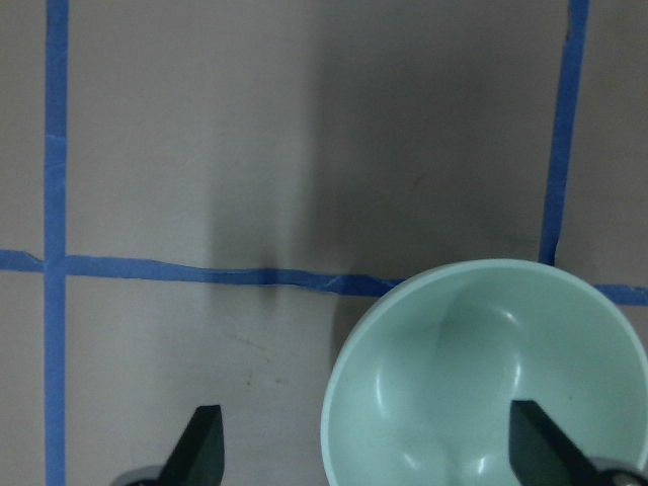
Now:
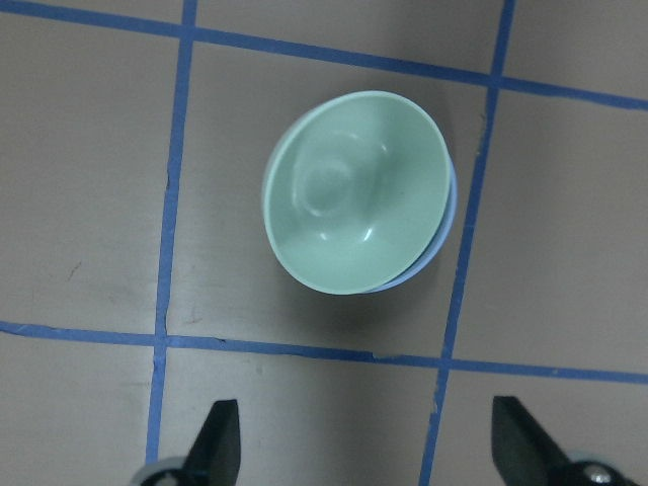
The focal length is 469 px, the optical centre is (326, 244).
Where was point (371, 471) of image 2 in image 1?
out of view
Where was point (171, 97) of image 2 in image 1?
out of view
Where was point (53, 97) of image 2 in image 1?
out of view
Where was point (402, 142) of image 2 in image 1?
out of view
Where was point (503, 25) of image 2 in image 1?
out of view
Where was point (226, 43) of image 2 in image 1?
out of view
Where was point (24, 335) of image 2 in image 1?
[334, 292]
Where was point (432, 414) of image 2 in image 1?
out of view
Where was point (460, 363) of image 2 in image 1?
out of view
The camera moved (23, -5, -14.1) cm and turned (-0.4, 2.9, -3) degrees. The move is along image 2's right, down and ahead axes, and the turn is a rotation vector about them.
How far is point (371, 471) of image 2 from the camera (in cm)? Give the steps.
Match in image 1: out of view, so can't triangulate
Depth by eye ≈ 41.7 cm
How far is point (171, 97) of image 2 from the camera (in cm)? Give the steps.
Match in image 1: out of view, so can't triangulate
Depth by eye ≈ 35.4 cm
